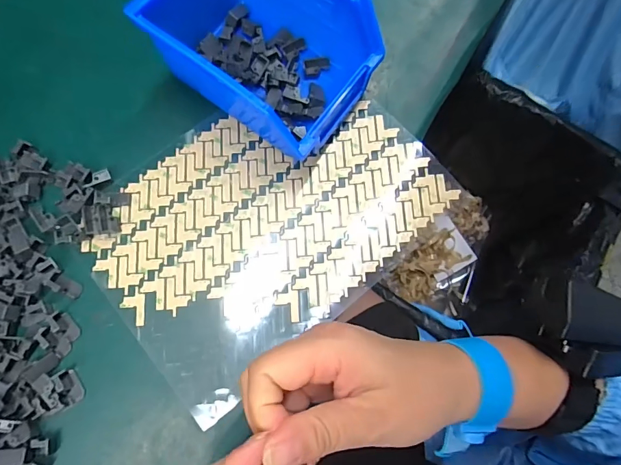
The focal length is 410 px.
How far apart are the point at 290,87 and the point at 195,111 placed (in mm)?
78

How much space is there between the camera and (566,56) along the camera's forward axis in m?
0.474

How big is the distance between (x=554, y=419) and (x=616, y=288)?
1.238m

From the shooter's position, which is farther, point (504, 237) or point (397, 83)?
point (504, 237)

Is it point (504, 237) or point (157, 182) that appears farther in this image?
point (504, 237)

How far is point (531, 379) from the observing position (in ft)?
0.717

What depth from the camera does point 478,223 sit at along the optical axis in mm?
711

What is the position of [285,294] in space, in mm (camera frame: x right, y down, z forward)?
(-18, 44, 295)

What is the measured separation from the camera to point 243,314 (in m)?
0.291

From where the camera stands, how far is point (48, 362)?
27.5 cm

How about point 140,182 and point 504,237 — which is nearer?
point 140,182

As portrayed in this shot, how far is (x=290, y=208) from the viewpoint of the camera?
311 mm

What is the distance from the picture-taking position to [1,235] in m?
0.291

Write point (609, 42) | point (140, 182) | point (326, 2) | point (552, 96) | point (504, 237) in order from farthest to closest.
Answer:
point (504, 237), point (552, 96), point (609, 42), point (140, 182), point (326, 2)

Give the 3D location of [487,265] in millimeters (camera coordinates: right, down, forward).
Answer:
(280, 52, 649)

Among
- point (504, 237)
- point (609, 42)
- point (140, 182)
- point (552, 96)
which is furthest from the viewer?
point (504, 237)

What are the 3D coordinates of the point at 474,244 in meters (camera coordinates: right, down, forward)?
(0.283, 0.021, 0.709)

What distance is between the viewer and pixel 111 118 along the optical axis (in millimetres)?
329

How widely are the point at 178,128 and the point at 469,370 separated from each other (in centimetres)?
26.5

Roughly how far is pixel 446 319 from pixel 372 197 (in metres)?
0.198

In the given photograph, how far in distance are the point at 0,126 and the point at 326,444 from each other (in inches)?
13.07

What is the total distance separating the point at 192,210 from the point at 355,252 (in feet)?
0.411

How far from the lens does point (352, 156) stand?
12.57 inches
